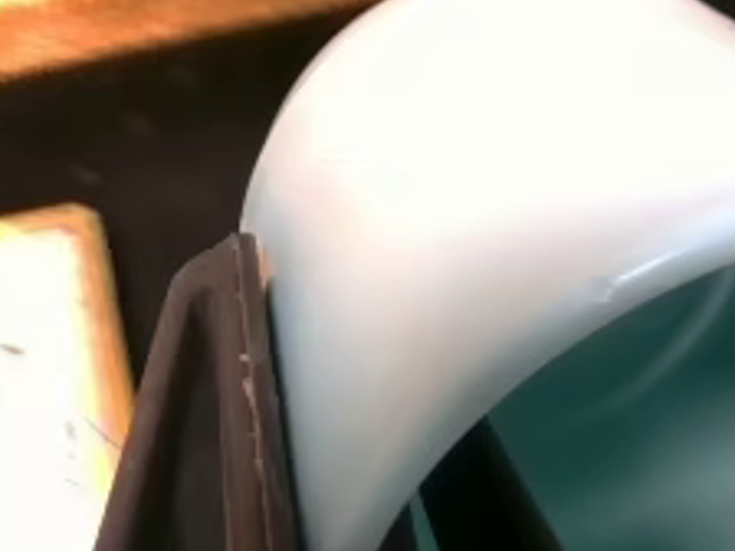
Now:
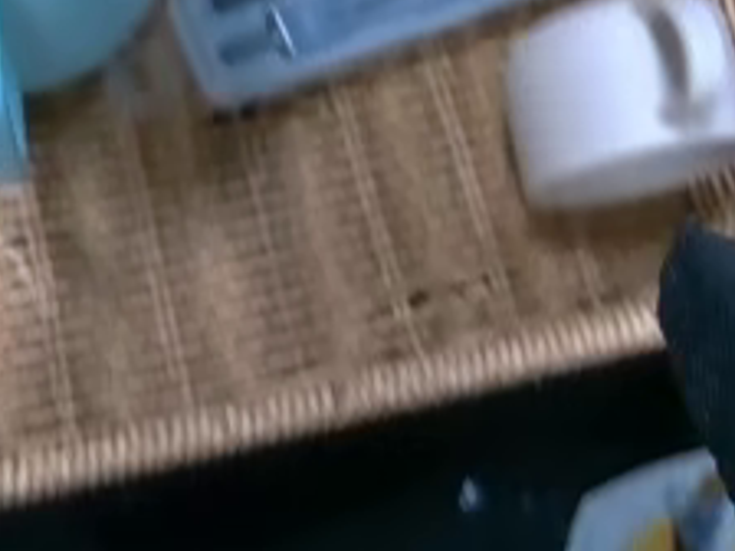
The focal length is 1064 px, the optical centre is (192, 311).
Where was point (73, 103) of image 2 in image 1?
out of view
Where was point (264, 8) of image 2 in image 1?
out of view
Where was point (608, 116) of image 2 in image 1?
out of view
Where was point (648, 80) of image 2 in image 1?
out of view
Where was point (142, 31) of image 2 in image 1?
out of view
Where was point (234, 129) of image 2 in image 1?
out of view
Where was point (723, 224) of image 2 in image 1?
out of view
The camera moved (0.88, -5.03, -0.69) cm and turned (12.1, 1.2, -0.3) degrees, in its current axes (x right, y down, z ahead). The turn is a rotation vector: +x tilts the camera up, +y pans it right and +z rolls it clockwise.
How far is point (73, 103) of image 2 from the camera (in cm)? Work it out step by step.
Same point in image 1: out of view, so can't triangulate
Estimated depth ≈ 28.0 cm
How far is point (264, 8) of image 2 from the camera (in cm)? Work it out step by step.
Same point in image 1: out of view, so can't triangulate
Estimated depth ≈ 27.5 cm
